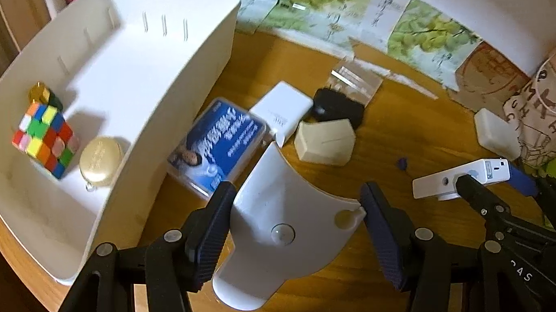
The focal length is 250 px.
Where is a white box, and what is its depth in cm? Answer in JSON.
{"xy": [283, 110], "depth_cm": 24.8}
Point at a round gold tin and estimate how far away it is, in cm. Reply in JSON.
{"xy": [99, 161], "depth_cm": 18.0}
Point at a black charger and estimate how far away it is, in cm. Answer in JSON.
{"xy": [336, 106], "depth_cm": 27.2}
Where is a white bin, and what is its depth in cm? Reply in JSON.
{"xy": [190, 86], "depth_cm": 20.0}
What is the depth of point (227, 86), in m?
0.28
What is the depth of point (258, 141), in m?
0.22
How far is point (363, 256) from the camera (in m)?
0.21
